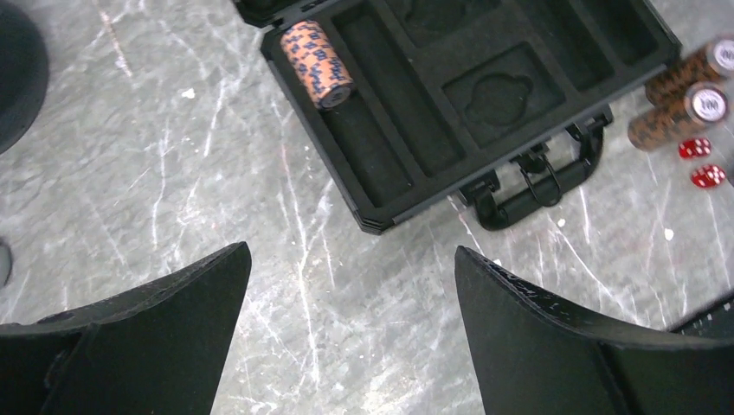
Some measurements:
(1) I need the approach-axis distance from the fingertips to the red die at (710, 176).
1: 10.9 centimetres
2: 43.0 centimetres
3: 27.2 centimetres
4: 17.2 centimetres
Solution: 4
(2) Which way is the tray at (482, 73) from the fingertips, left or right, and how far?
1: left: 11.0 centimetres
2: right: 11.0 centimetres
Solution: 2
(3) left or right for the red die at (710, 176)
1: right
2: left
Solution: 1
(4) how much further forward from the jaw tips to the tray
1: 23.1 centimetres
2: 11.7 centimetres
3: 45.6 centimetres
4: 90.0 centimetres
Solution: 1
